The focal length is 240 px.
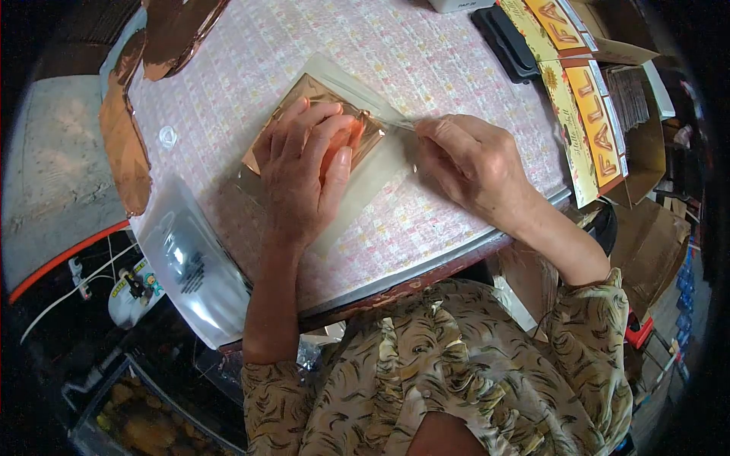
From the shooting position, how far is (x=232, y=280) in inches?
12.73

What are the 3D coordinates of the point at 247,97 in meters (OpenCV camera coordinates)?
(-0.144, -0.167, 0.242)

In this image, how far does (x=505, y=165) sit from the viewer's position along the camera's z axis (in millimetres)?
141

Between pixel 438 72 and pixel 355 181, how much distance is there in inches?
6.36

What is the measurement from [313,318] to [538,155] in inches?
14.87

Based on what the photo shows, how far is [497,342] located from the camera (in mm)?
201

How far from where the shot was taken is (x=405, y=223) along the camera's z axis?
10.73 inches

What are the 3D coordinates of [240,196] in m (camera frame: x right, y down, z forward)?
(-0.162, -0.041, 0.288)

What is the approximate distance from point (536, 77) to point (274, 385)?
19.81 inches

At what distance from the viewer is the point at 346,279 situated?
0.989 feet

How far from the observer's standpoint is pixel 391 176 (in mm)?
256

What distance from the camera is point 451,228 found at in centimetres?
26.6

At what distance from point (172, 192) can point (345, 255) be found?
0.301 meters

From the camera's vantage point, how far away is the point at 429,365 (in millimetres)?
208

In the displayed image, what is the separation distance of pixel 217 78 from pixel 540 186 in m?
0.460

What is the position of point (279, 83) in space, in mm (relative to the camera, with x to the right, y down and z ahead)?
(-99, -176, 235)

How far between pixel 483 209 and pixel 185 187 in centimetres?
39.3

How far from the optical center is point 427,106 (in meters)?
0.228
